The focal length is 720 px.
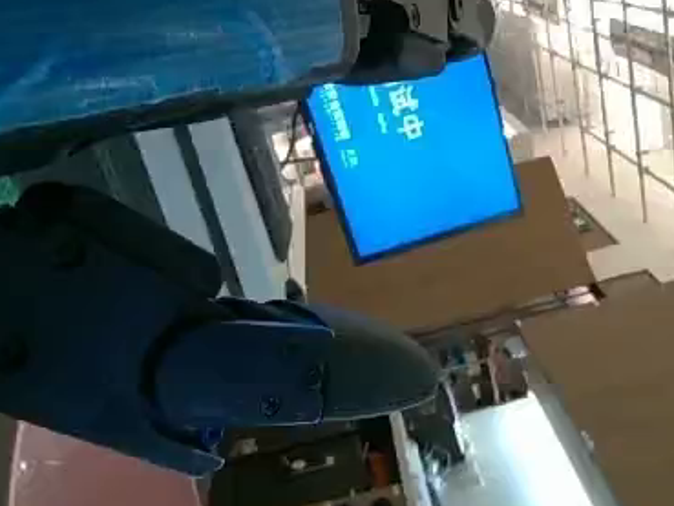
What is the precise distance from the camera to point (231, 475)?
3054 millimetres

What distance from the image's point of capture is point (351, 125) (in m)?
1.298

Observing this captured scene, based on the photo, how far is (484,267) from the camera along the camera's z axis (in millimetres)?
3933

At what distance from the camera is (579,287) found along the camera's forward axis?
12.766 ft

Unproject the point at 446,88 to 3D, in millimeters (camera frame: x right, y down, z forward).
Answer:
(199, -298, 1279)

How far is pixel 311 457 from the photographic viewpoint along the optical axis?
3.144m

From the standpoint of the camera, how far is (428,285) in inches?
152.96

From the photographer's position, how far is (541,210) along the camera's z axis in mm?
4094

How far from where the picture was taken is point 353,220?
1361mm

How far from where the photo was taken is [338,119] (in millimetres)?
1293
